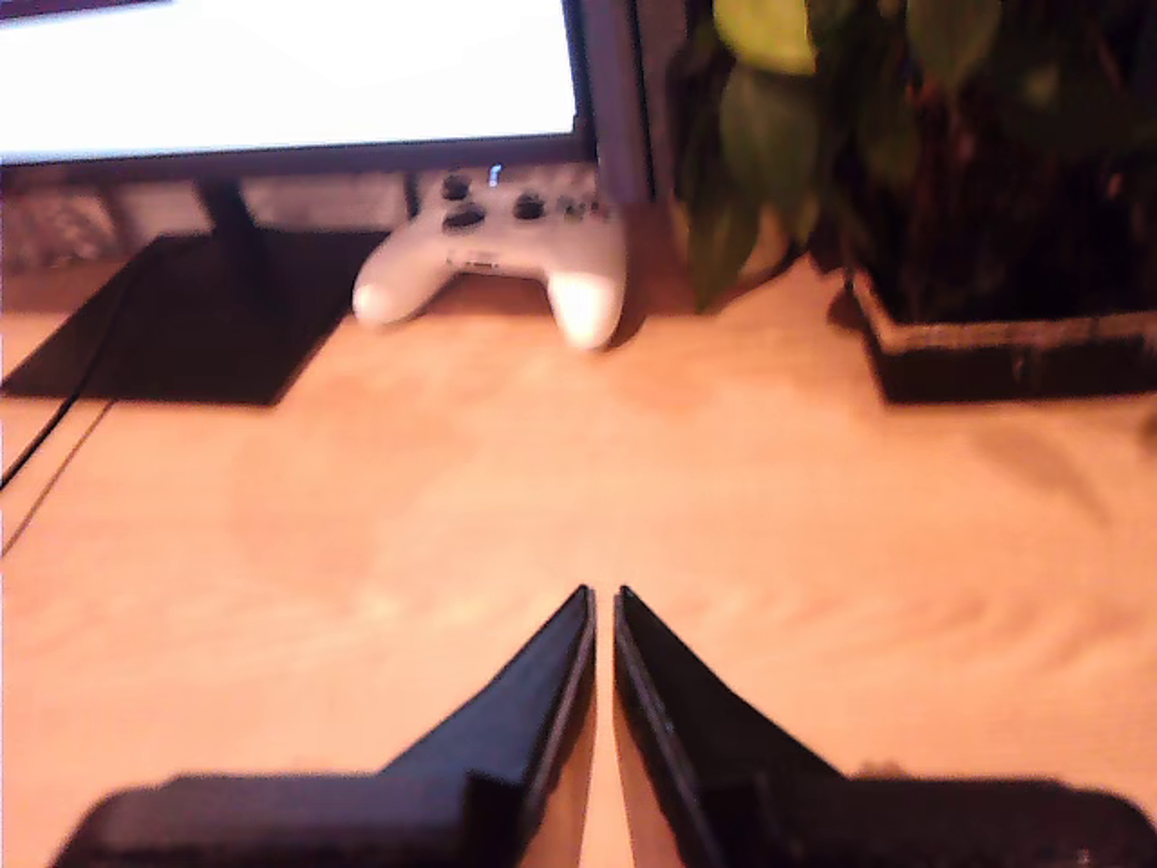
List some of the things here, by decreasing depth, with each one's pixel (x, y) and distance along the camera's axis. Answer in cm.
white game controller: [570, 241], 43.1 cm
green potted plant: [984, 172], 36.9 cm
black computer monitor: [212, 94], 35.6 cm

